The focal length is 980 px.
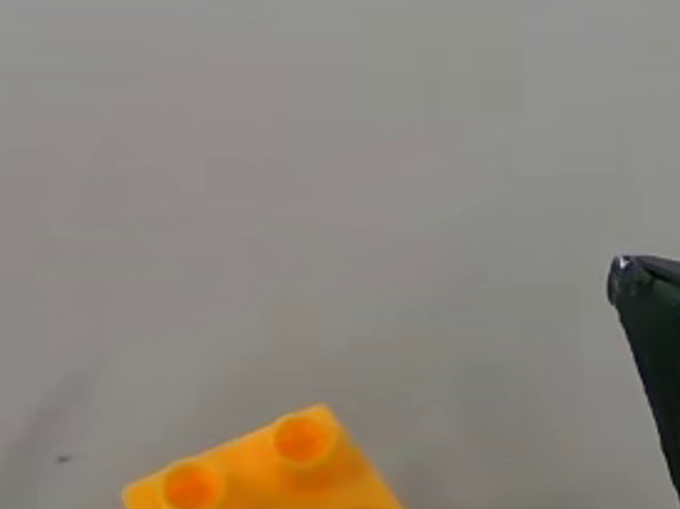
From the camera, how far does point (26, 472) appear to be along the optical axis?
0.148 metres

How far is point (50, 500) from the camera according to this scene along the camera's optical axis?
144mm

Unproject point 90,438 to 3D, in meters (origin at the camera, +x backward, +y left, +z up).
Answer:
(-0.154, 0.040, -0.030)

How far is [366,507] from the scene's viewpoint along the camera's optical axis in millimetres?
118

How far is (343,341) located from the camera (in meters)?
0.169

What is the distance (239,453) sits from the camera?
0.406 ft

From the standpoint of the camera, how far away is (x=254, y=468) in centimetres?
12.3

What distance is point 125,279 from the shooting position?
0.598 ft

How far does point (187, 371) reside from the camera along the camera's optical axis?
165 mm

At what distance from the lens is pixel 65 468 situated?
14.9cm
